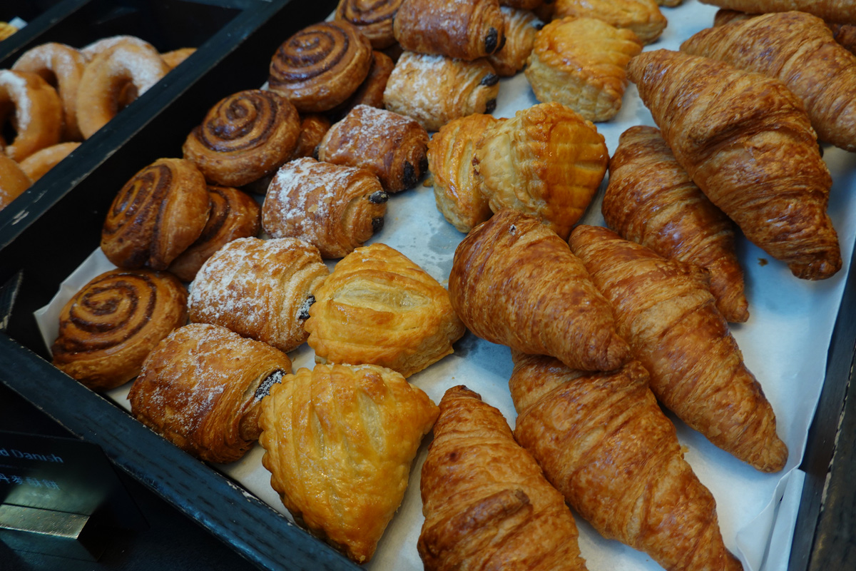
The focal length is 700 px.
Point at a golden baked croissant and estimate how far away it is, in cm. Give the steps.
Position in the image: (682, 345)
Edge pixels: (585, 225), (778, 470)
Size in the image = √((778 - 585)² + (470 - 225)²) = 312 px
Physical size ≈ 13.5 cm
Distance = focal length × physical size / size in the image = 700 × 13.5 / 312 = 30.3 cm
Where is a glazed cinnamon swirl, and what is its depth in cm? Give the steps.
Position in the image: (116, 325)
Edge pixels: (60, 369), (175, 278)
Size in the image = √((175 - 60)² + (369 - 278)²) = 147 px
Physical size ≈ 7.8 cm
Distance = focal length × physical size / size in the image = 700 × 7.8 / 147 = 37.1 cm
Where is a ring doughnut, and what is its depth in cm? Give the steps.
Position in the image: (114, 81)
Edge pixels: (77, 119), (151, 47)
Size in the image = √((151 - 77)² + (119 - 47)²) = 103 px
Physical size ≈ 7.6 cm
Distance = focal length × physical size / size in the image = 700 × 7.6 / 103 = 51.7 cm
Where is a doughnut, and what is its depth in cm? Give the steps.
Position in the image: (58, 76)
Edge pixels: (43, 43), (80, 138)
Size in the image = √((80 - 43)² + (138 - 43)²) = 102 px
Physical size ≈ 7.8 cm
Distance = focal length × physical size / size in the image = 700 × 7.8 / 102 = 53.5 cm
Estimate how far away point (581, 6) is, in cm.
46.9
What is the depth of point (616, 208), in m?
0.366
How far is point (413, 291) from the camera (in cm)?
34.9
